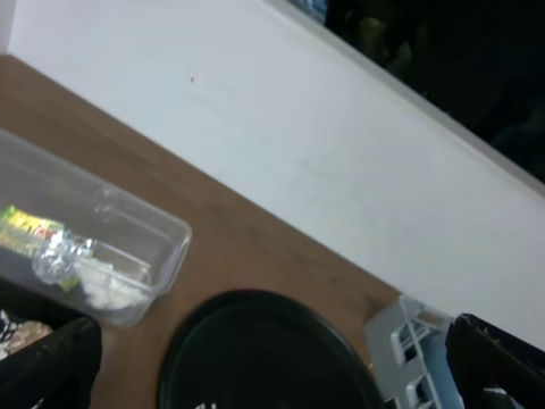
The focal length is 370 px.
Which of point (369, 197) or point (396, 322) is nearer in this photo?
point (396, 322)

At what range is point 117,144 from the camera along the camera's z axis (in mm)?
733

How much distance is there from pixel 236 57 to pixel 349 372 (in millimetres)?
596

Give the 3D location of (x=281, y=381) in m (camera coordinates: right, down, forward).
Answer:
(0.012, 0.250, 0.519)

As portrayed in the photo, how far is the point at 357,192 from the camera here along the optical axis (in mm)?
797

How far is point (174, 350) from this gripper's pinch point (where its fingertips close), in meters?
0.421

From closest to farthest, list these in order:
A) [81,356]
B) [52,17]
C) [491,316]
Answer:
[81,356]
[52,17]
[491,316]

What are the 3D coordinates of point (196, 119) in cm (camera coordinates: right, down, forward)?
(-15.8, -17.7, 77.4)

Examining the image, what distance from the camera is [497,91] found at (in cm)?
72.6

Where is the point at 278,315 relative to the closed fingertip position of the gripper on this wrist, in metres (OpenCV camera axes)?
(0.010, 0.151, 0.520)

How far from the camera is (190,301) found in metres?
0.546

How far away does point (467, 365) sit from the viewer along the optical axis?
86mm

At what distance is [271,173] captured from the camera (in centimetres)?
80.6

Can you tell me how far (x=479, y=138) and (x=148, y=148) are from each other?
0.692 meters

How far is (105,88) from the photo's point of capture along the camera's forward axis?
30.39 inches

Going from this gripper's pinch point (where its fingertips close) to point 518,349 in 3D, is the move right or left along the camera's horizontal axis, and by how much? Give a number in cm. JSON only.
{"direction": "right", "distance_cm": 4.8}

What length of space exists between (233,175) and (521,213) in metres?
0.619

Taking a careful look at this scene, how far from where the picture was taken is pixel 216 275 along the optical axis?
61.3 cm

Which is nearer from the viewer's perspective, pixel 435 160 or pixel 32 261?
pixel 32 261

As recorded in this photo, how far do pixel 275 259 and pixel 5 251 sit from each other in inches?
17.47

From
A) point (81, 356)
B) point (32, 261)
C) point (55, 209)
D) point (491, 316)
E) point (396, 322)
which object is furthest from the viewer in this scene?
point (491, 316)

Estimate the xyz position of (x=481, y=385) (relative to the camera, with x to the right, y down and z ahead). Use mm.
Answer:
(47, 41, 82)

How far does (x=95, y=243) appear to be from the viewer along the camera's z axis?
53.0 cm

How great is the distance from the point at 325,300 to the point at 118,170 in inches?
18.12

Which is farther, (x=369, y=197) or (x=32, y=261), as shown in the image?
(x=369, y=197)

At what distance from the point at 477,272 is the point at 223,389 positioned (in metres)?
0.665

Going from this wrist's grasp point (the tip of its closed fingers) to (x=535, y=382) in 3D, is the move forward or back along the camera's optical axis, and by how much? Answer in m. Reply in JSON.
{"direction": "back", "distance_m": 0.031}
